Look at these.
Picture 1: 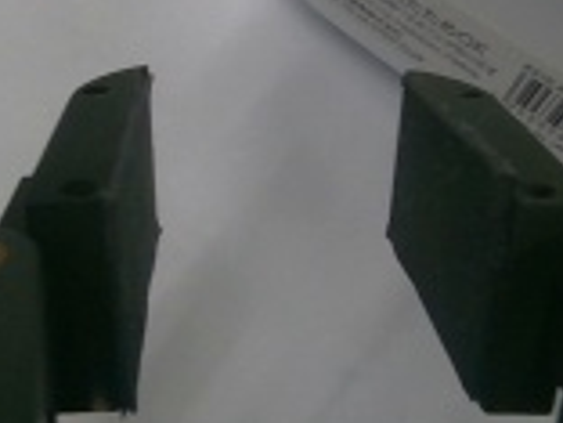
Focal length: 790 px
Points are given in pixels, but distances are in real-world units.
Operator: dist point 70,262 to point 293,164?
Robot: It's about 3.0 in.
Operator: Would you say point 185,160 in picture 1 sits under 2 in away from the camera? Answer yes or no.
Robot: No
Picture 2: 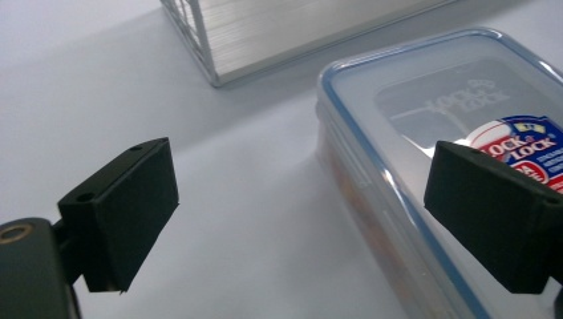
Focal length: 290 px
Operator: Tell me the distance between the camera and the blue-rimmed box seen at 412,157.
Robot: Around 5.0 in.
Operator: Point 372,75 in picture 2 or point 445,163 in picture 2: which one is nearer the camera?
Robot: Point 445,163 in picture 2 is closest.
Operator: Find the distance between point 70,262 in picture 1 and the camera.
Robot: Maybe 3.1 in.
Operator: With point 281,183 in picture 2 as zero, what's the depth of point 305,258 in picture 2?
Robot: Approximately -1.1 in.
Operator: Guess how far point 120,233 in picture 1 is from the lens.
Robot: Roughly 3.2 in.
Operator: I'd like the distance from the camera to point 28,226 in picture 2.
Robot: Somewhere near 2.4 in.
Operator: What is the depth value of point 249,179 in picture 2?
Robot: The depth is 7.8 in.
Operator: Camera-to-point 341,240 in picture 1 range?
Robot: Roughly 5.7 in.
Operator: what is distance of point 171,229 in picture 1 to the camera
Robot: Roughly 5.6 in.
